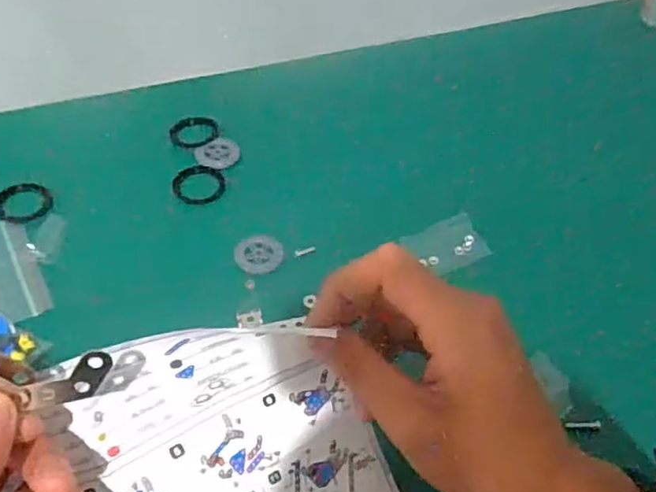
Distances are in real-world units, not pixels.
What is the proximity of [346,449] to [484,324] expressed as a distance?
4.24 inches

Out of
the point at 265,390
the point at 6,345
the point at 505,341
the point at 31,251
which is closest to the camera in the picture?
the point at 505,341

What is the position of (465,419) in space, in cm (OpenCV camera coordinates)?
(5.9, 7.4, 24.8)

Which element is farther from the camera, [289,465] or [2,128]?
[2,128]

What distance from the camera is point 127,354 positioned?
25.6cm

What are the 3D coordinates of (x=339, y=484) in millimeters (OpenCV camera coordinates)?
(6, 122, 300)

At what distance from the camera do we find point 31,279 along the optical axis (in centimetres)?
42.4

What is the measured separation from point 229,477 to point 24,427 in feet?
0.311

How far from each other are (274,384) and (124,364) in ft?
0.216

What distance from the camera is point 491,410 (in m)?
0.245

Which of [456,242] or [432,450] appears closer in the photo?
[432,450]

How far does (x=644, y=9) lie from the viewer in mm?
630

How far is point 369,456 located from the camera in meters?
0.305

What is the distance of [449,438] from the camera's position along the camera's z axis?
0.826 feet

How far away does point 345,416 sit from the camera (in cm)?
29.9

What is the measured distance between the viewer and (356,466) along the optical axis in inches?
11.94

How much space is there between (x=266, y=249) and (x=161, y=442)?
0.192m

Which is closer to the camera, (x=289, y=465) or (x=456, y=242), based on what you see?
(x=289, y=465)

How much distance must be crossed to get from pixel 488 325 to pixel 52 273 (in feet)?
1.020

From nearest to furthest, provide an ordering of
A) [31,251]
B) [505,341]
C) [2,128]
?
1. [505,341]
2. [31,251]
3. [2,128]

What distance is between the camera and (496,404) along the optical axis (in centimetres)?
24.4

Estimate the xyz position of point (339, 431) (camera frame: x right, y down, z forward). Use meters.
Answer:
(0.006, 0.094, 0.299)
